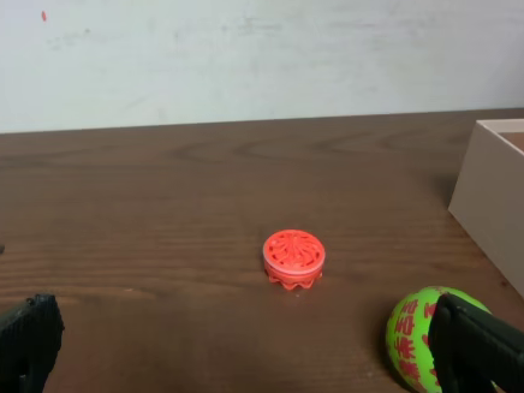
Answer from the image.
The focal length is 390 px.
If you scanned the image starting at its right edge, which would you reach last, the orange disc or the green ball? the orange disc
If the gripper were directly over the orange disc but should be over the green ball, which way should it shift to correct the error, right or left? right
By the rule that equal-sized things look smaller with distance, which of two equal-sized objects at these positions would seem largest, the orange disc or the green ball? the green ball
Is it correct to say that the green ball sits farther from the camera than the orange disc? no
